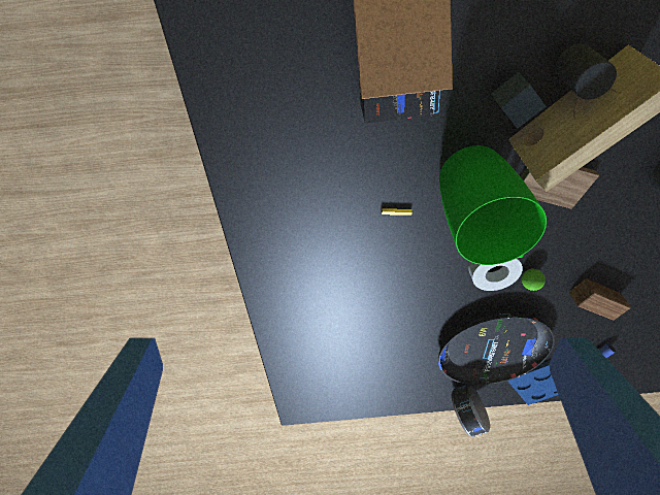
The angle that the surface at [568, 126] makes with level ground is 90 deg.
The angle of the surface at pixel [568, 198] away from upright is 90 deg.
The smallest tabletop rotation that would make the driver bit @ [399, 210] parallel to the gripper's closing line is 3 deg.
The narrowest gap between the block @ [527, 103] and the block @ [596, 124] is 3 centimeters.
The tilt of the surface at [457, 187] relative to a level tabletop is 87 deg.
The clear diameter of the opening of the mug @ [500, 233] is 9 centimeters.
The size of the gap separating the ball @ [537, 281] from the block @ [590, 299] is 7 centimeters.
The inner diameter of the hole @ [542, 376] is 3 centimeters.
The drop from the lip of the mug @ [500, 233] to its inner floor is 10 centimeters.
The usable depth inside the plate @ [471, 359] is 2 centimeters.
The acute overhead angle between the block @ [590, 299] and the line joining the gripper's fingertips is 27 deg.
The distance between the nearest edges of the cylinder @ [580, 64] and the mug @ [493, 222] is 9 centimeters.
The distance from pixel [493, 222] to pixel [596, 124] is 14 centimeters.
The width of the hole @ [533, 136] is 2 centimeters.
